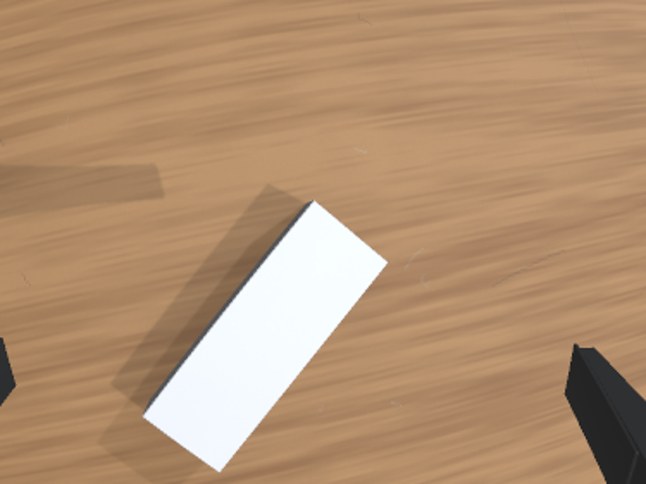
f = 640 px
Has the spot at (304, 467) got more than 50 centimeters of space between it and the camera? no
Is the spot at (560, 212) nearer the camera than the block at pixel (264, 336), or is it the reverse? the block at pixel (264, 336)
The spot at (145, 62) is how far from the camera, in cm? 20.1 centimeters
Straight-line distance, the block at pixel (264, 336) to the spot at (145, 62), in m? 0.098 meters
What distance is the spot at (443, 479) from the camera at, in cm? 21.9 centimeters
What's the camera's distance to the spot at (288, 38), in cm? 20.8 centimeters
